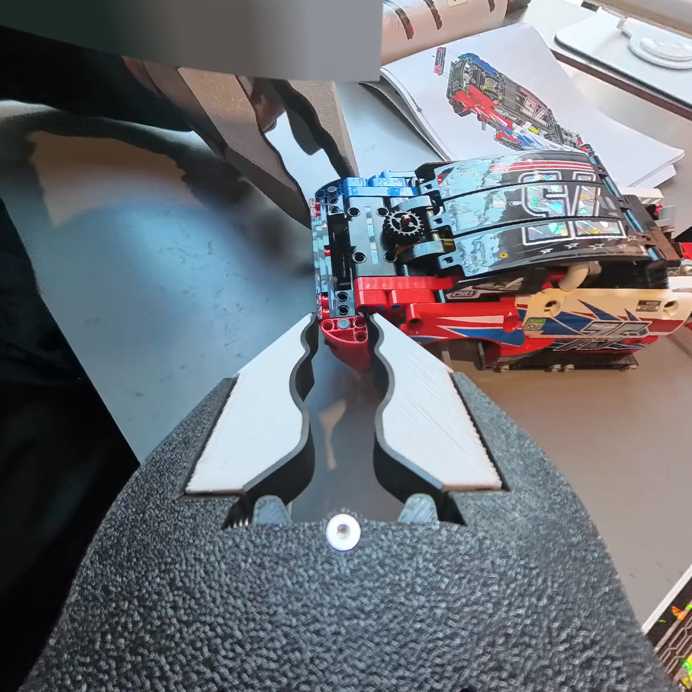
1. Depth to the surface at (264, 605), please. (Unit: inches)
Roughly 1.7 inches from the viewpoint.
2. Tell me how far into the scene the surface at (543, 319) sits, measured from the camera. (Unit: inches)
Roughly 5.7 inches.
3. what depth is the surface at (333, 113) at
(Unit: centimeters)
Roughly 17.3 centimeters.
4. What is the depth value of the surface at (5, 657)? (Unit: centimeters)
17.0 centimeters from the camera.
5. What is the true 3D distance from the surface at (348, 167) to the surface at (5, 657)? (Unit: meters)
0.358 meters
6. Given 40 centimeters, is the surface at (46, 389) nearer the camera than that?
Yes.
